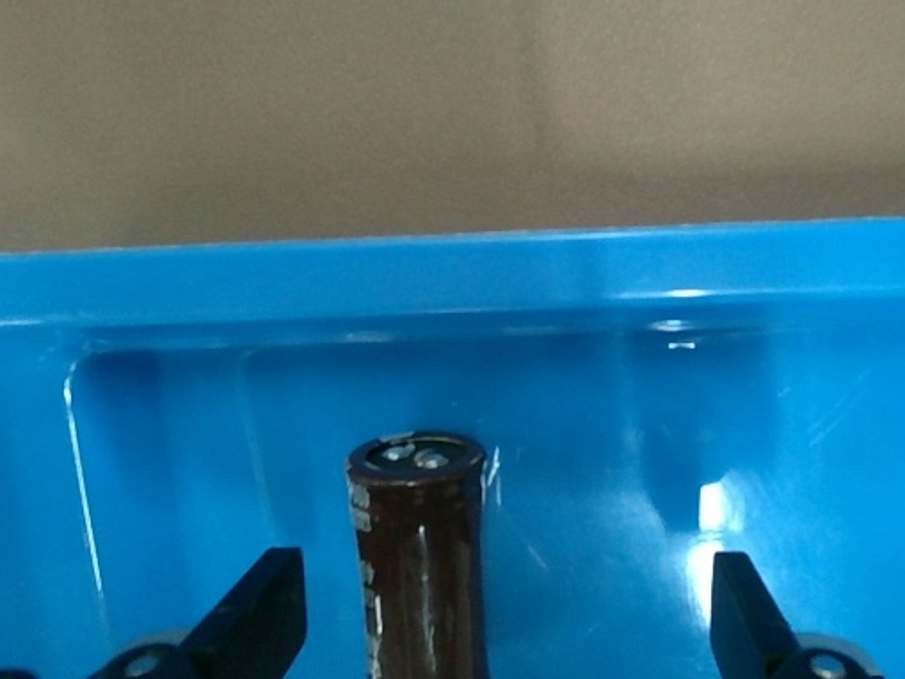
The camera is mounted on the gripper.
Prompt: What lateral offset do the fingertips have to make up to be aligned with the dark brown cylindrical capacitor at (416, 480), in cm?
Response: Left: 1.6 centimeters

Prompt: Relative to my fingertips, how far to the side is the blue tray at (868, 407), in cm?
Response: Right: 8.4 centimeters

